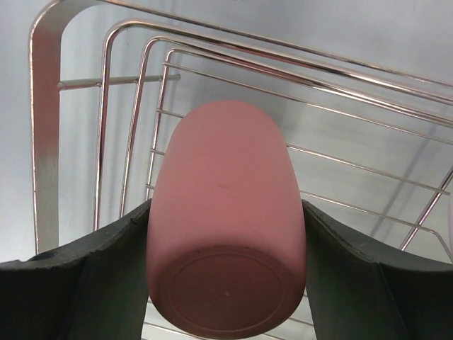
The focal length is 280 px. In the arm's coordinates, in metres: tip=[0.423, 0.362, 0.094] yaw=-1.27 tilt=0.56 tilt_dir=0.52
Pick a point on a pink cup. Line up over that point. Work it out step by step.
Pink cup: pixel (225, 256)
Going straight down, the gripper lands at: (227, 203)
Offset right in the picture ≈ 0.009 m
Offset up in the picture ≈ 0.013 m, ignoring height (the point only appears below the landing spot because of the viewpoint)
Picture right, in the arm's axes = (cos(yaw), sin(yaw)) = (cos(-1.27), sin(-1.27)) = (0.296, -0.955)
Picture up, in the arm's axes = (-sin(yaw), cos(yaw)) = (0.955, 0.296)
Move = offset right * picture right + offset up * picture up = 0.009 * (0.296, -0.955) + 0.013 * (0.955, 0.296) = (0.015, -0.005) m
Goal = tip + move = (0.423, 0.362) + (0.015, -0.005) = (0.438, 0.357) m
Length of the move = sqrt(0.015^2 + (-0.005)^2) = 0.016 m
Lined up already (within 0.02 m)? 0.016 < 0.02, so yes
